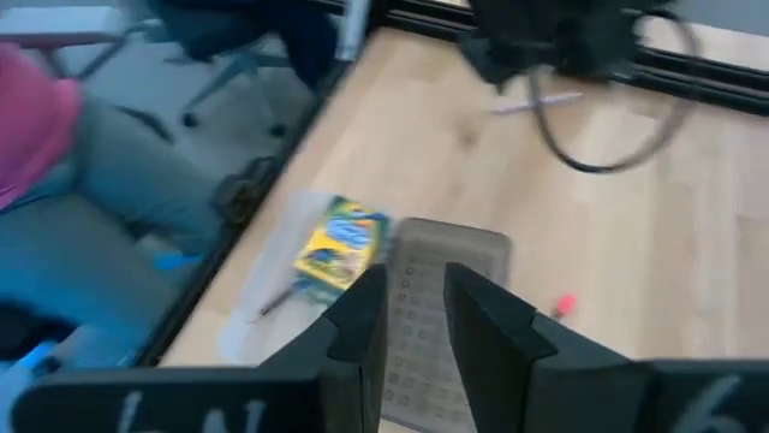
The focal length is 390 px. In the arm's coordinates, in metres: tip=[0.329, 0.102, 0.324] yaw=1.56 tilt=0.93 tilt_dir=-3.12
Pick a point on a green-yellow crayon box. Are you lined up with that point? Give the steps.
Green-yellow crayon box: at (337, 245)
Spot straight below the gripper: (406, 413)
Error right in the picture: about -0.072 m
Error up in the picture: about 0.161 m
Picture right, in the arm's axes = (cos(yaw), sin(yaw)) = (cos(1.56), sin(1.56)) = (0.011, 1.000)
Picture up, in the arm's axes = (-sin(yaw), cos(yaw)) = (-1.000, 0.011)
Move = error right * picture right + error up * picture up = -0.072 * (0.011, 1.000) + 0.161 * (-1.000, 0.011) = (-0.162, -0.070) m
Target = tip + move = (0.329, 0.102) + (-0.162, -0.070) = (0.167, 0.032) m
Distance to move = sqrt((-0.162)^2 + (-0.070)^2) = 0.176 m
Lined up (within 0.02 m)? 0.176 >= 0.02, so no
